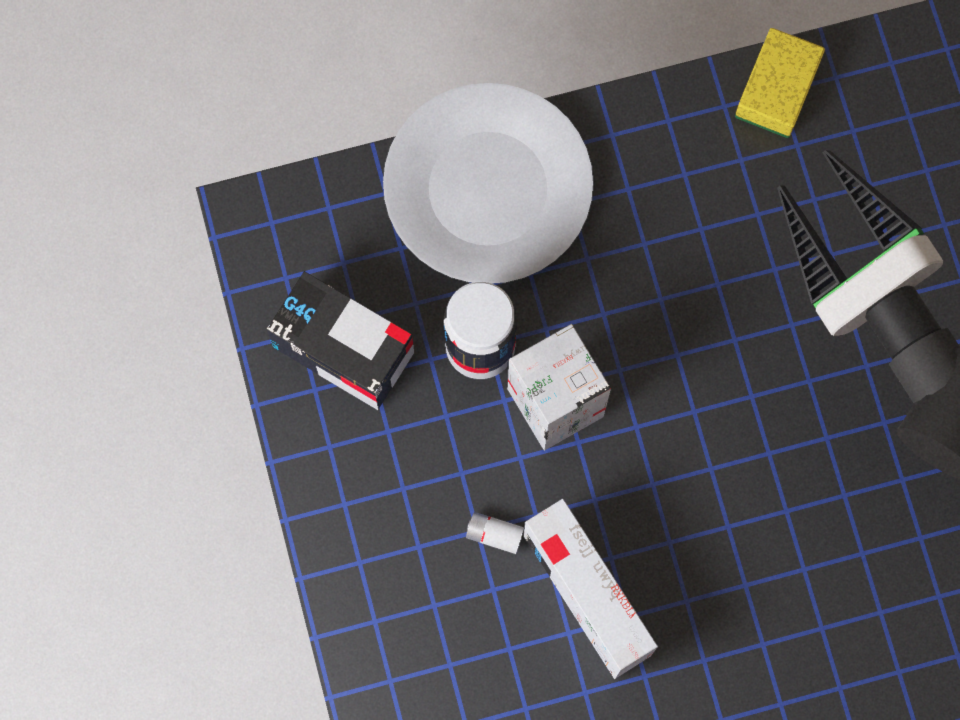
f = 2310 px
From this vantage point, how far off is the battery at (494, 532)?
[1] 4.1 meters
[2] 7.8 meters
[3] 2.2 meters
[3] 2.2 meters
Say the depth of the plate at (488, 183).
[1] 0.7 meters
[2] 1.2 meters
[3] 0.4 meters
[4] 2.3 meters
[4] 2.3 meters
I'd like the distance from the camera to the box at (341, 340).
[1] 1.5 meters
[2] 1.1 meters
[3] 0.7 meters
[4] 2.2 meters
[4] 2.2 meters
